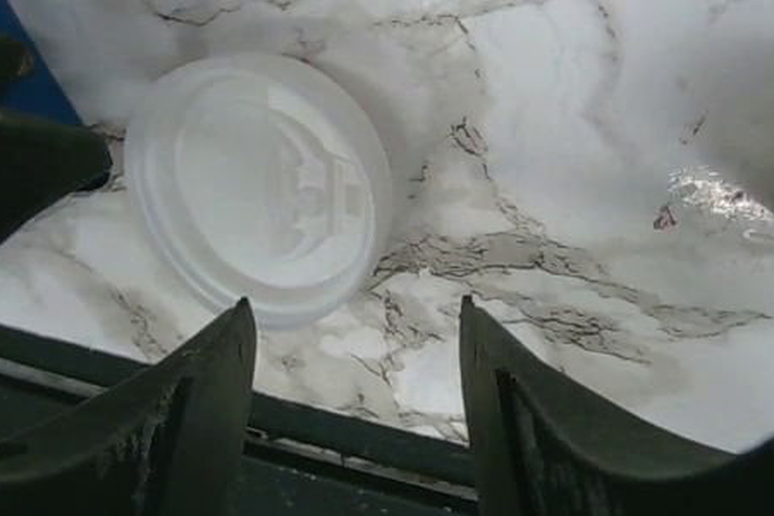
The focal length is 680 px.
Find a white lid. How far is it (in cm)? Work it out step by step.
Position in the image: (258, 169)
Edge pixels: (200, 60), (326, 312)
Size in pixels = sqrt((326 - 200)^2 + (312 - 60)^2) = 282 px
Actual size ≈ 10.1 cm
Depth = focal length * actual size / size in pixels = 680 * 10.1 / 282 = 24.4 cm
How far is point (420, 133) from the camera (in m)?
0.227
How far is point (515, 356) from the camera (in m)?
0.112
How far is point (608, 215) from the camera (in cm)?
22.2
